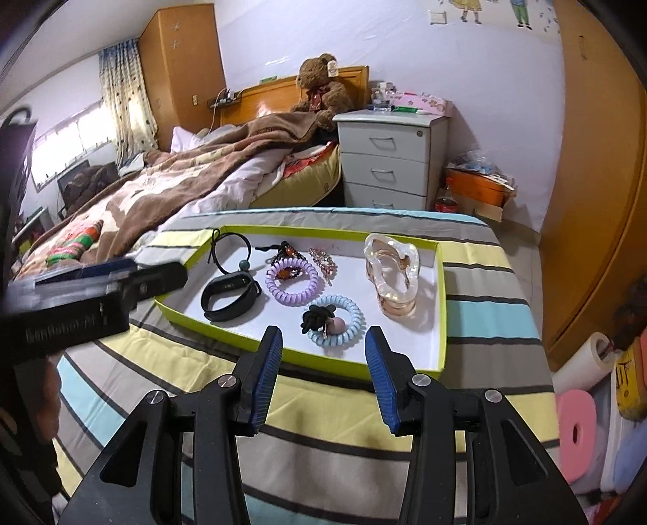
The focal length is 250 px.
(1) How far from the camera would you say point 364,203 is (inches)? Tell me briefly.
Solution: From where the picture was taken, point 364,203 is about 42.9 inches away.
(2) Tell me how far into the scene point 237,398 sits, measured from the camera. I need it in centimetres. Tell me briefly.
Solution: Relative to the camera, point 237,398 sits at a depth of 7.4 centimetres.
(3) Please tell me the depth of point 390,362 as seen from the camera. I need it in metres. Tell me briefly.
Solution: Relative to the camera, point 390,362 sits at a depth of 0.089 metres.
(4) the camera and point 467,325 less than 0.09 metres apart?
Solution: nope
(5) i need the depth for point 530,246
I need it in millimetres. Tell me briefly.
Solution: The distance from the camera to point 530,246 is 999 millimetres.
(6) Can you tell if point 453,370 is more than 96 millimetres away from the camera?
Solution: yep
